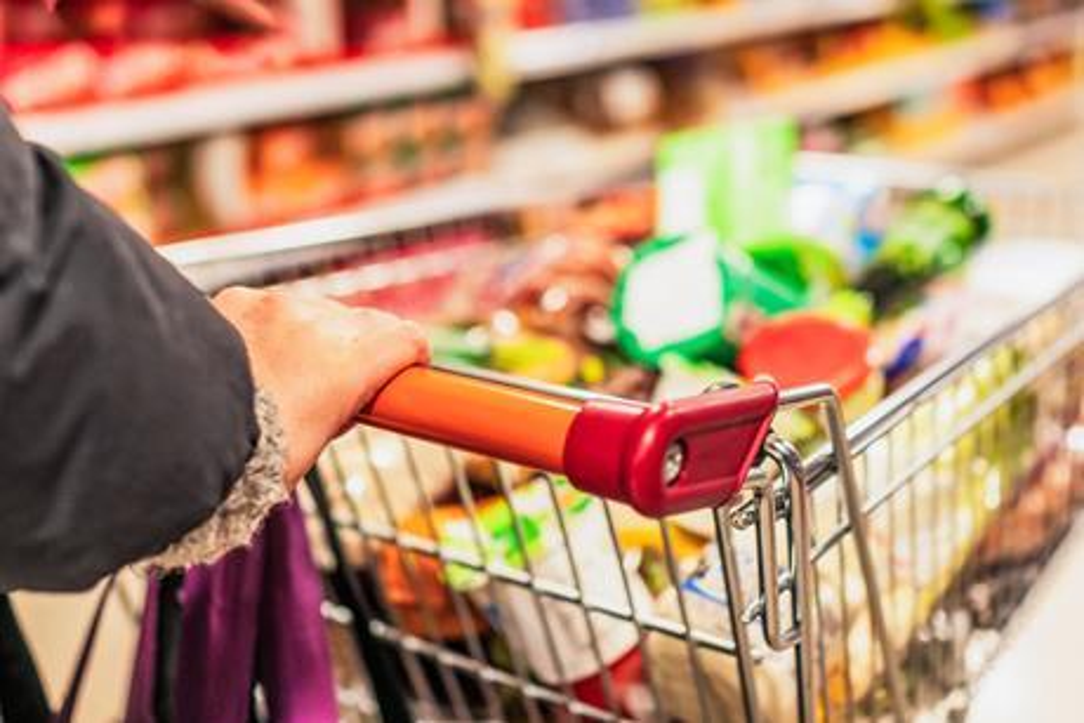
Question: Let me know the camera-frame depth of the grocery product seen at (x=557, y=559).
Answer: 5.0 feet

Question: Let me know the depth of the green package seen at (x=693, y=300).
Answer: 5.9 feet

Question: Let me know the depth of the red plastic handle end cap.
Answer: 3.7 feet

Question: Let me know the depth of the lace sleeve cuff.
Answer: 3.8 feet

